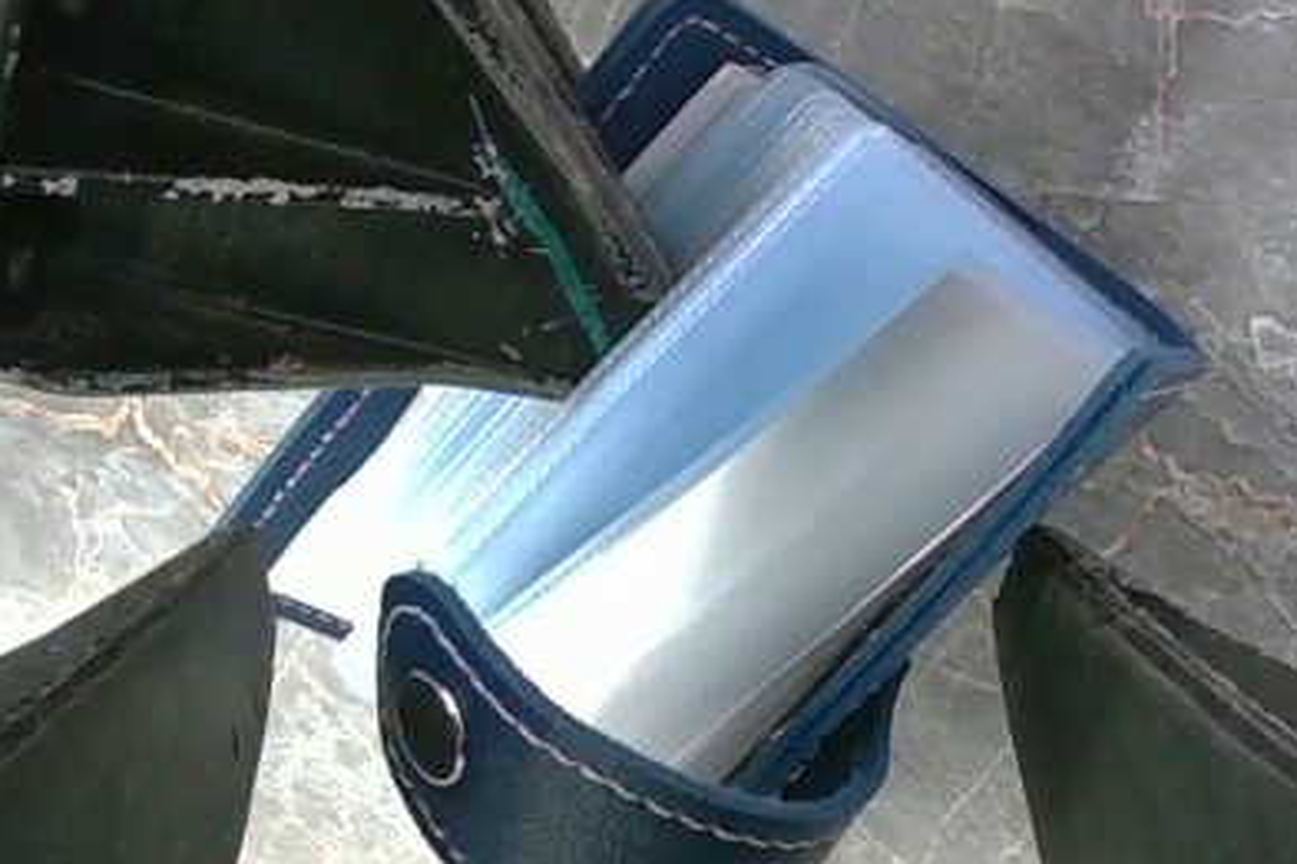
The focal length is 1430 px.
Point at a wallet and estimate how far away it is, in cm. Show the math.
Pixel: (729, 703)
Endpoints: (418, 826), (937, 148)
Apparent size = sqrt((937 - 418)^2 + (826 - 148)^2) = 854 px
Physical size ≈ 8.1 cm
Depth = focal length * physical size / apparent size = 1430 * 8.1 / 854 = 13.6 cm
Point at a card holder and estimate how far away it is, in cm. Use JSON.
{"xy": [640, 862], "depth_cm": 12.3}
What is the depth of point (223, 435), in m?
0.258
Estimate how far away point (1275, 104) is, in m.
0.183
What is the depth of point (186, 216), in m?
0.133
